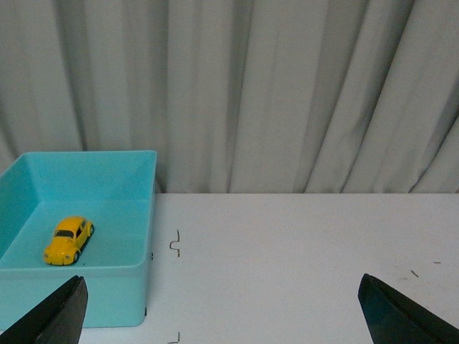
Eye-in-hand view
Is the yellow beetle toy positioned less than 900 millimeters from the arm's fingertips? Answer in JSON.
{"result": true}

